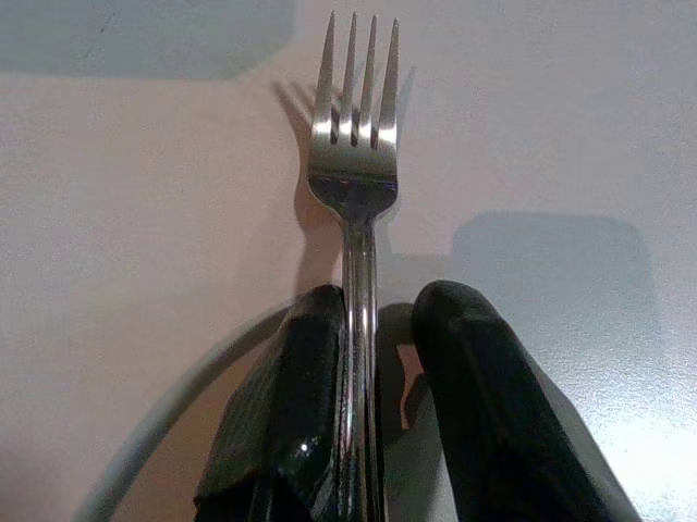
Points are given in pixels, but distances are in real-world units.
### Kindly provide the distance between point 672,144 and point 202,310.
147 millimeters

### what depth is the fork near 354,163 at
116 millimeters

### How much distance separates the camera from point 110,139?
122 millimeters

